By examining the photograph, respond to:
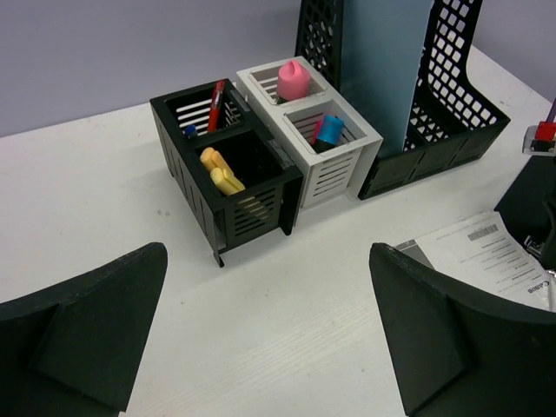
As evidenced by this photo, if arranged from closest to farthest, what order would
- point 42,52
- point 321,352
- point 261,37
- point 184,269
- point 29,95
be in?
1. point 321,352
2. point 184,269
3. point 42,52
4. point 29,95
5. point 261,37

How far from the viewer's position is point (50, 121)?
53.8 centimetres

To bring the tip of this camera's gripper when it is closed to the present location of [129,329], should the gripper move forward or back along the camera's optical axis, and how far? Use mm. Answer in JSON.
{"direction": "back", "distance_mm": 35}

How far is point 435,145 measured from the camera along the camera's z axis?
1.541ft

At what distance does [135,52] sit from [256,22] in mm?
207

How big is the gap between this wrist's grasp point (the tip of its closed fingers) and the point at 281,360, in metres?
0.27

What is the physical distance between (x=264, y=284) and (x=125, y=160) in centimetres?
29.1

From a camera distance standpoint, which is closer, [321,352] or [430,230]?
[321,352]

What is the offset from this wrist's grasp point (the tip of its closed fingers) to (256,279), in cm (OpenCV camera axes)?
(-2.4, 6.7, 27.8)

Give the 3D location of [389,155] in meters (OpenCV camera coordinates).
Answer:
(0.155, -0.082, 0.481)

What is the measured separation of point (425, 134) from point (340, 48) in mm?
251

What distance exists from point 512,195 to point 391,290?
1.744 feet

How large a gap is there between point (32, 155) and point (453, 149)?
24.91 inches

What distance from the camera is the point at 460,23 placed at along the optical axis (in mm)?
546

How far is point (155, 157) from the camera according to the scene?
524mm

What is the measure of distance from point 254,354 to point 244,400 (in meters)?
0.05

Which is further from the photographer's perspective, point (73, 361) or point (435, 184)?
point (435, 184)

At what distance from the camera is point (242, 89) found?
1.500ft

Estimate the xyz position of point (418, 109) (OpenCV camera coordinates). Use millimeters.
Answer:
(262, -196, 641)

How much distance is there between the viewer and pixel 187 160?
36.2 cm

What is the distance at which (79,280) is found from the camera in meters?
0.10

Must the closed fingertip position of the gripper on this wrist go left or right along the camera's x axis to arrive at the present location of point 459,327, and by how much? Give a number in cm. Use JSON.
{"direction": "right", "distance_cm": 4.6}

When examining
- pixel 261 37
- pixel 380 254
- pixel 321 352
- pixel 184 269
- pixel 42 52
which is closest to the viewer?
pixel 380 254

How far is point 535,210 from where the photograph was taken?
0.52 m

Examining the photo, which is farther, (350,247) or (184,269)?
(350,247)

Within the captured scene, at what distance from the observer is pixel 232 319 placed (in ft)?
1.30

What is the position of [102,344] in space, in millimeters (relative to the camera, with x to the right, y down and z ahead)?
(-52, 38, 98)
